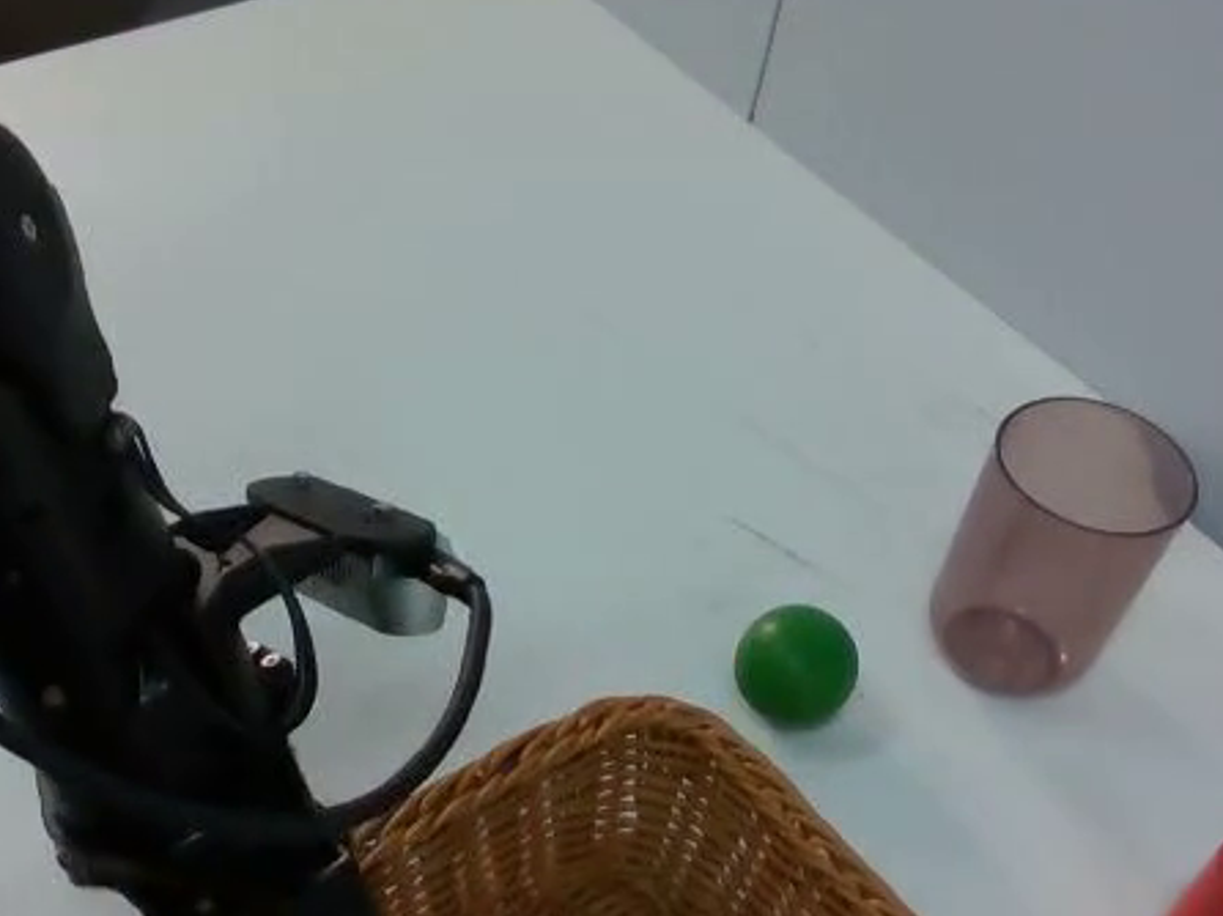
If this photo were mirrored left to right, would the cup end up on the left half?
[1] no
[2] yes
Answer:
2
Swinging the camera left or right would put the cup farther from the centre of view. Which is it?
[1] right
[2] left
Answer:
2
